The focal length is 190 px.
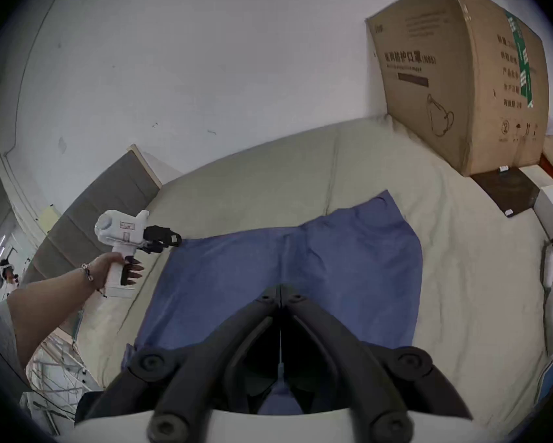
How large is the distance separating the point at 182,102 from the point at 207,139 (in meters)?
0.259

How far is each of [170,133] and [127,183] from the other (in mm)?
413

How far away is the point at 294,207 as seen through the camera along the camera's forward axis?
453 millimetres

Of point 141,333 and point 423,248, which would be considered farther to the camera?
point 141,333

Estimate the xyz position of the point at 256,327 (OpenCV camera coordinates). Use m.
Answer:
(-0.009, 0.047, 0.074)

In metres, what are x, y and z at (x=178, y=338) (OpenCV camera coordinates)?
(-0.197, 0.238, 0.294)

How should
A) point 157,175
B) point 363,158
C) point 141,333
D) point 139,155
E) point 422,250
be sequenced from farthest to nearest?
point 157,175 > point 139,155 > point 363,158 > point 141,333 > point 422,250

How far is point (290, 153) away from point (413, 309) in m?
0.651

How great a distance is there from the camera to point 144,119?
0.840 meters

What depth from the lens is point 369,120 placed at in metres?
0.700

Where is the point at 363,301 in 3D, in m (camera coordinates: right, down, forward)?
(0.129, 0.121, 0.243)

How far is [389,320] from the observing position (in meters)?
0.207

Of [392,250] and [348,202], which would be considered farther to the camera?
[348,202]

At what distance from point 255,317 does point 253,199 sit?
484mm

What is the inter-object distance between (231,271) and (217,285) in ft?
0.138

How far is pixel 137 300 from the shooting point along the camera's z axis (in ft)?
1.343

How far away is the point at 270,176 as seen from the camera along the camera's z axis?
620mm

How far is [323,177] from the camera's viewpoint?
0.502 meters

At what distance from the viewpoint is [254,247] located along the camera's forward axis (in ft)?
1.331

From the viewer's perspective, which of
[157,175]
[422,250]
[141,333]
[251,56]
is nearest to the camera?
[422,250]

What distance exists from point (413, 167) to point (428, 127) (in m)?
0.201

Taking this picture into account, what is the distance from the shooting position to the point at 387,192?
36.5 cm

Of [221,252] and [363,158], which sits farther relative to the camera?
[363,158]
